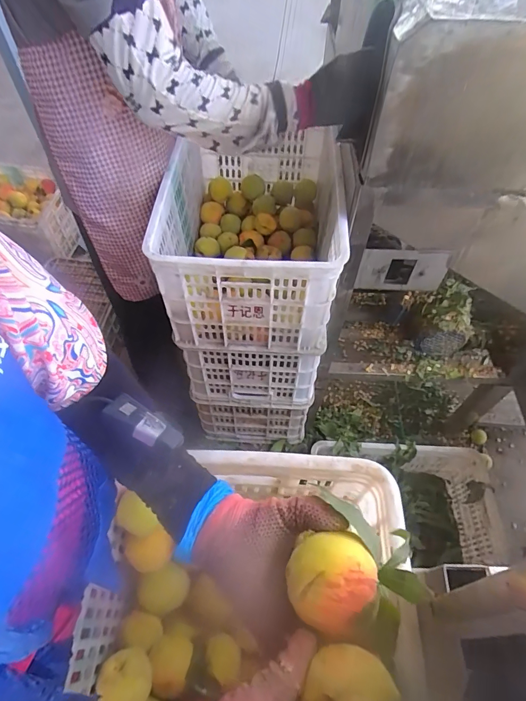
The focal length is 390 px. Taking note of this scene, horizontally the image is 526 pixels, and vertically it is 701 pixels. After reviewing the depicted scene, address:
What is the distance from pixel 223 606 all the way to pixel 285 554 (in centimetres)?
29.9

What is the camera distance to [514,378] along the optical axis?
4.105ft

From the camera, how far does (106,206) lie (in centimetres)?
78.8

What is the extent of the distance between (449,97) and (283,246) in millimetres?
503

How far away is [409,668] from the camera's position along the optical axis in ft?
1.15

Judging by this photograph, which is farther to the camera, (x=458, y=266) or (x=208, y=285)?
(x=458, y=266)

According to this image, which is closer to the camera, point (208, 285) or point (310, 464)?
point (310, 464)

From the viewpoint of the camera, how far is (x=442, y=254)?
0.81 metres

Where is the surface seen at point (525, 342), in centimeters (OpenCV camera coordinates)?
(73.7, -2.3, 110.0)

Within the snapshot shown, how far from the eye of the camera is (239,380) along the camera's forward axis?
1.00 meters

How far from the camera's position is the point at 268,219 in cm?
97.9

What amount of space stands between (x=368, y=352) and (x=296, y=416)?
2.292ft

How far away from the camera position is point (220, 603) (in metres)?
0.55

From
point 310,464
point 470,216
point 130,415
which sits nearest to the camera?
point 130,415

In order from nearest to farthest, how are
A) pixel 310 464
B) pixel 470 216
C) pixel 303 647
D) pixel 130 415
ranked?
pixel 303 647, pixel 130 415, pixel 310 464, pixel 470 216

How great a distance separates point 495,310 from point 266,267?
94.5cm

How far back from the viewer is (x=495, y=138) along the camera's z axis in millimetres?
627

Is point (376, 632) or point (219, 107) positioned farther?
point (219, 107)

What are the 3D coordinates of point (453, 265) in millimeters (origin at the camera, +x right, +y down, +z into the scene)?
(409, -182, 841)

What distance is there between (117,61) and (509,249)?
814mm

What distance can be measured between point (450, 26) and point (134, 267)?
700mm

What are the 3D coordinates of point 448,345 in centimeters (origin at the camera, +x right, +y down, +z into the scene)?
(52.1, -1.4, 110.3)

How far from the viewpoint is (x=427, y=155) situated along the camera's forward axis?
0.64m
